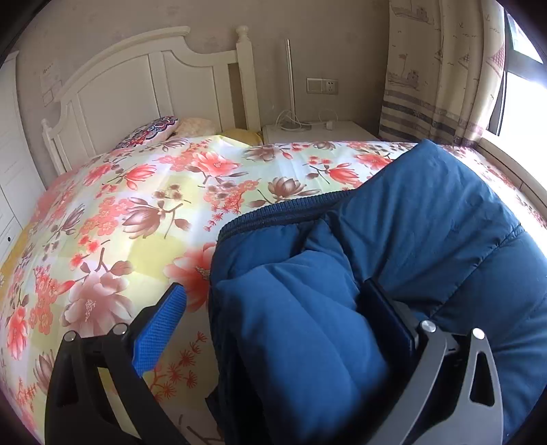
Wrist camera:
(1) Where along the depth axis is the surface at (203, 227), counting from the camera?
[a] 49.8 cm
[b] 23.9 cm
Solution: b
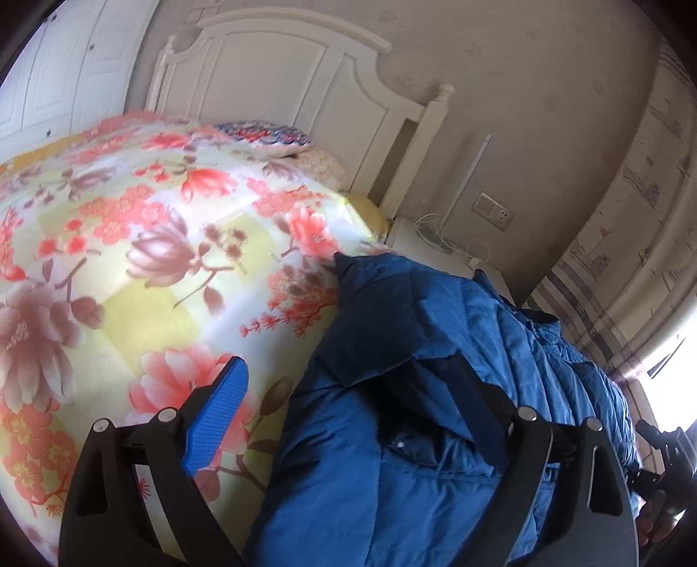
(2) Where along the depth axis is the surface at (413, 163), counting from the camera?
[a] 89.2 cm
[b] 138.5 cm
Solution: a
